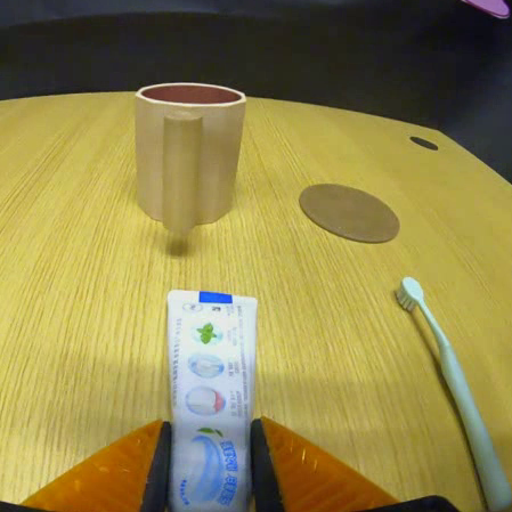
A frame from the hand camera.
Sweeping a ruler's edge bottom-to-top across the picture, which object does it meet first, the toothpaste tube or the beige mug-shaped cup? the toothpaste tube
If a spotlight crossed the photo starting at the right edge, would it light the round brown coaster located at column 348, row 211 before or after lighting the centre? before
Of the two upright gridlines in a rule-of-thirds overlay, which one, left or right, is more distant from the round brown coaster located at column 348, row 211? left
